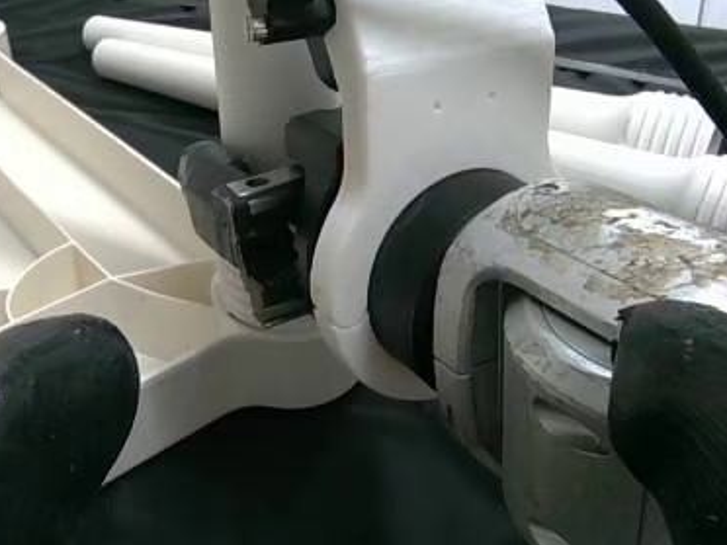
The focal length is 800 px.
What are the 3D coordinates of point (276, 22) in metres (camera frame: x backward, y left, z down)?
(-0.148, 0.016, -0.047)

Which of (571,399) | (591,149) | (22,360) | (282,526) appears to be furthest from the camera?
(591,149)

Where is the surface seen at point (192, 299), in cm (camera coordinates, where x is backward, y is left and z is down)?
(-26.8, 5.9, 1.0)

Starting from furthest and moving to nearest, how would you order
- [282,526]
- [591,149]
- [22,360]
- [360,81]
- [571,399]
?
[591,149], [282,526], [360,81], [571,399], [22,360]

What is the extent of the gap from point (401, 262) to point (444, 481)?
10.4cm

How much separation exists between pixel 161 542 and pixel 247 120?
122 millimetres

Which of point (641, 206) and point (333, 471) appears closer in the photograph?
point (641, 206)

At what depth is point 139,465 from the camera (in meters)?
0.242

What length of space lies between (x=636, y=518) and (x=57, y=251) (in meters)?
0.229

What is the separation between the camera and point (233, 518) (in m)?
0.228

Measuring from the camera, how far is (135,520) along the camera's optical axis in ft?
0.742

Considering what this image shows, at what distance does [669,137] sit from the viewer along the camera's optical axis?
1.143 feet

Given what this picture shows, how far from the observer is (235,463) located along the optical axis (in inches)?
9.63

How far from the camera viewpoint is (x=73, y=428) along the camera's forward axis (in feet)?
0.259

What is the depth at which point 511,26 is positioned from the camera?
0.527ft

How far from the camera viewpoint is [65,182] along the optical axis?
0.366 m

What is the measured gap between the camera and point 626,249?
0.123 metres

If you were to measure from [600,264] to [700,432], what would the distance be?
0.144 ft

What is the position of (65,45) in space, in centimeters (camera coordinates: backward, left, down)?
(-52.2, 20.2, -15.4)

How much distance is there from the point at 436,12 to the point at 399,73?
0.047 ft

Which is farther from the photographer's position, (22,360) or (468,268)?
(468,268)

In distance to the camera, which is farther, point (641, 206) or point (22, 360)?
point (641, 206)

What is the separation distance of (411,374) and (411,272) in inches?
1.37
